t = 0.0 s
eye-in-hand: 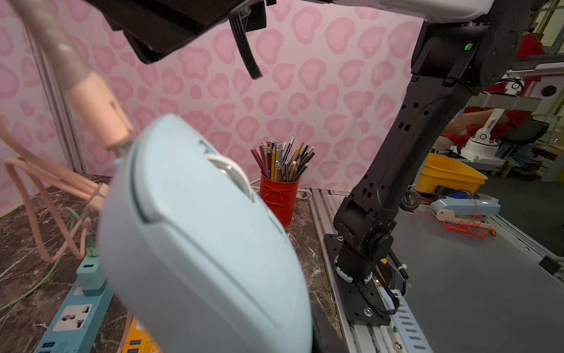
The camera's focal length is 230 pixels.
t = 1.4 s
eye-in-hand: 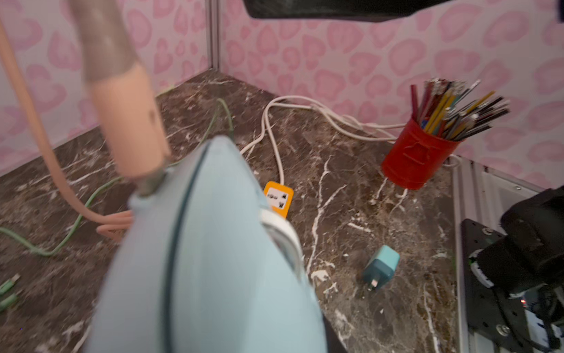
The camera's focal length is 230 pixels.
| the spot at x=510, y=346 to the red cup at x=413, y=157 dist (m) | 0.281 |
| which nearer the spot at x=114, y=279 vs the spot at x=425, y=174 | spot at x=114, y=279 |
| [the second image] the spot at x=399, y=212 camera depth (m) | 0.457 |
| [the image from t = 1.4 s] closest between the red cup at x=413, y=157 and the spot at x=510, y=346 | spot at x=510, y=346 |
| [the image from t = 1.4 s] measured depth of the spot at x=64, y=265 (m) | 0.271 |
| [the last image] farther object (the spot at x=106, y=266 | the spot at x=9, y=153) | spot at x=9, y=153 |
